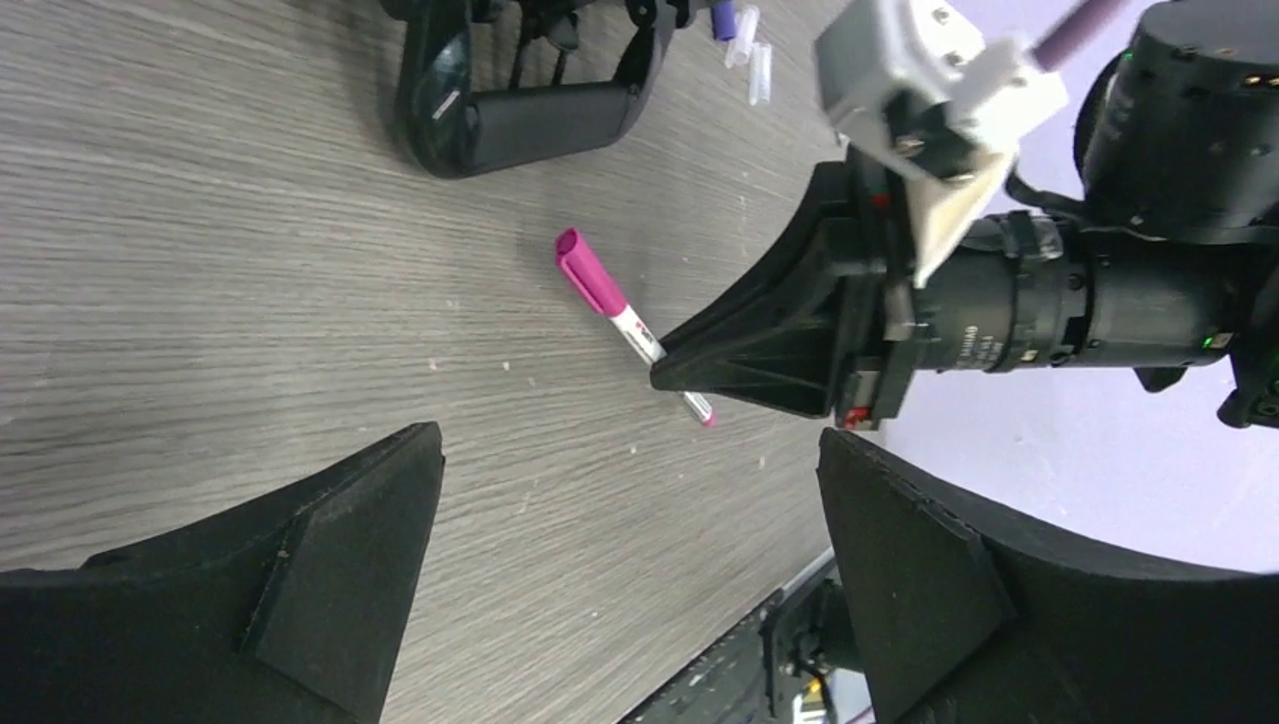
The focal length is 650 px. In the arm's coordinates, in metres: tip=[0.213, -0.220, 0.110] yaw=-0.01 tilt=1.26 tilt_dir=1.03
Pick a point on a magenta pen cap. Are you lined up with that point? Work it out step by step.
Magenta pen cap: pixel (579, 264)
Spot straight below the gripper: (369, 440)
Error right in the picture ≈ 0.065 m
Error up in the picture ≈ 0.066 m
Picture right, in the arm's axes = (cos(yaw), sin(yaw)) = (cos(-0.01), sin(-0.01)) = (1.000, -0.010)
Picture up, in the arm's axes = (-sin(yaw), cos(yaw)) = (0.010, 1.000)
Move = error right × picture right + error up × picture up = 0.065 × (1.000, -0.010) + 0.066 × (0.010, 1.000) = (0.066, 0.065) m
Goal = tip + move = (0.213, -0.220) + (0.066, 0.065) = (0.279, -0.155) m
Length of the move = √(0.066² + 0.065²) = 0.093 m
Lined up (within 0.02 m)? 0.093 ≥ 0.02, so no
